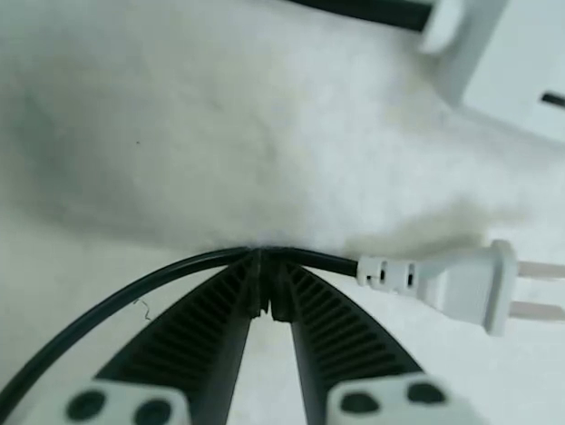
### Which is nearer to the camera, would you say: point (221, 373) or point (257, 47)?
Point (221, 373).

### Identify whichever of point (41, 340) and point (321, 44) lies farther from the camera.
Point (41, 340).

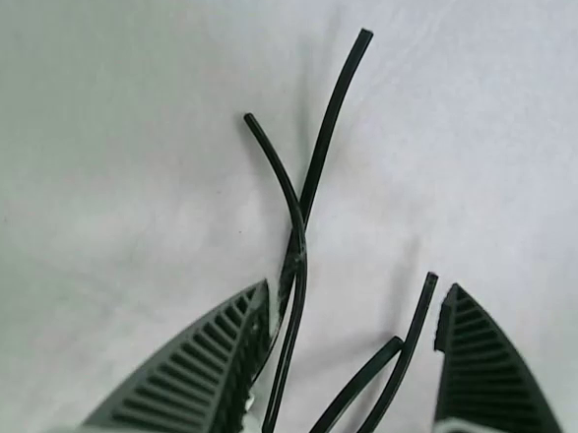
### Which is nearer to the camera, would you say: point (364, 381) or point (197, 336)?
Point (197, 336).

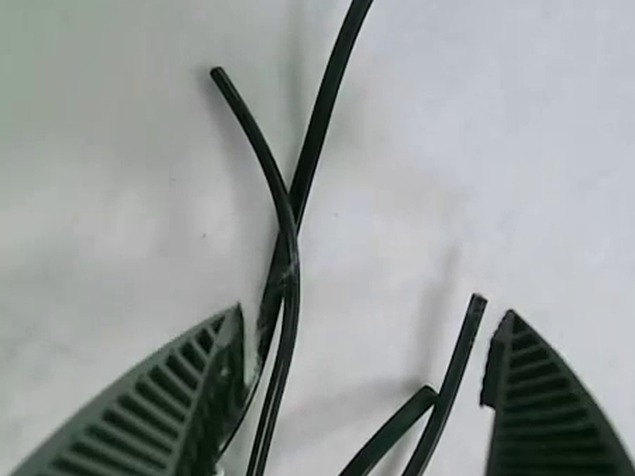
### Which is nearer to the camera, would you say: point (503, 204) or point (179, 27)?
Point (179, 27).

